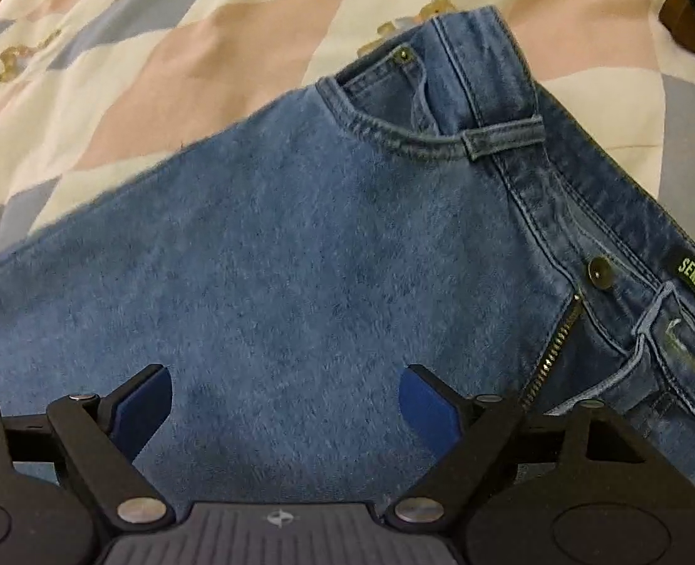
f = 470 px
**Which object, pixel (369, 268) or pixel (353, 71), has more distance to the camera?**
Pixel (353, 71).

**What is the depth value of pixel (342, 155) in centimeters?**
Around 20.5 centimetres.

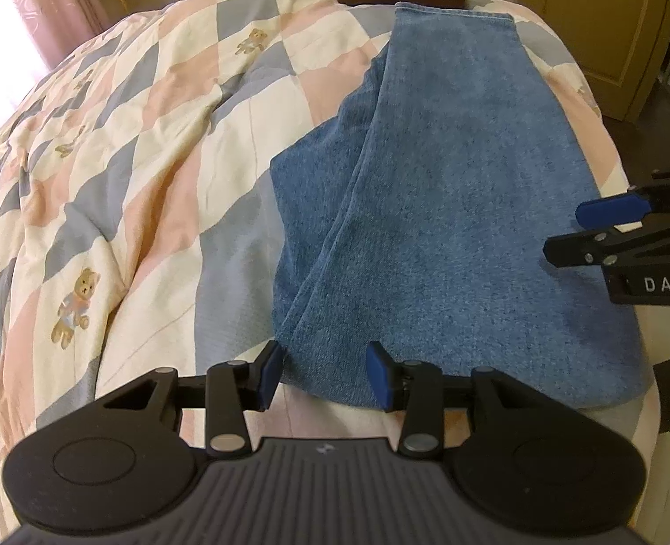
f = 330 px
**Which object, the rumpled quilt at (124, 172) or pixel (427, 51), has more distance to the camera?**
The rumpled quilt at (124, 172).

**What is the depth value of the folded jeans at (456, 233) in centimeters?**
Around 20.3 centimetres.

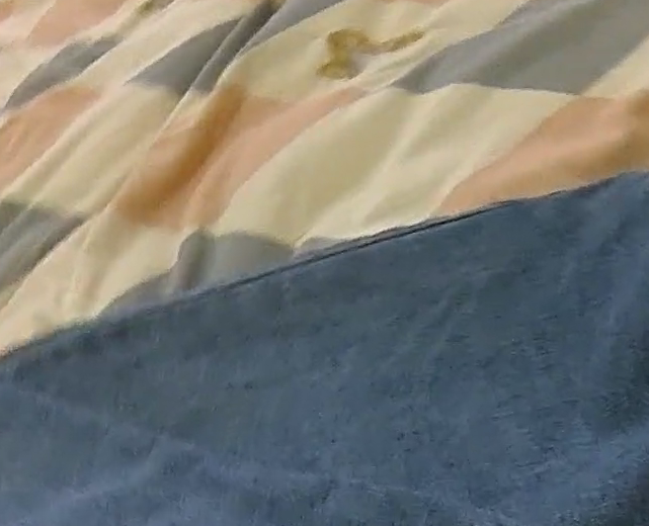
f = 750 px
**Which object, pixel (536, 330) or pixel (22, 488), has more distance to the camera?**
Pixel (22, 488).

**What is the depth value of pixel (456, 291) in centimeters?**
Around 34.3 centimetres.

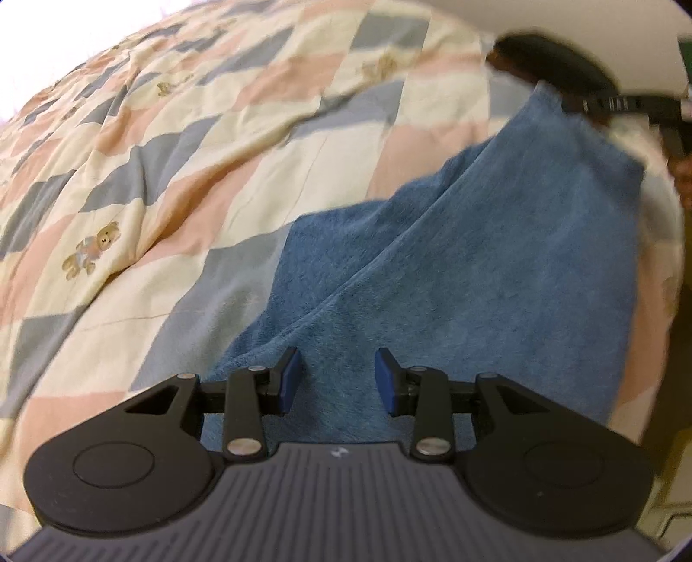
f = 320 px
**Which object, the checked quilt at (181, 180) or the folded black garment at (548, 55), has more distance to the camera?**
The folded black garment.

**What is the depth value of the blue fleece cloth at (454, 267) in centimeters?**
Around 20.2 centimetres.

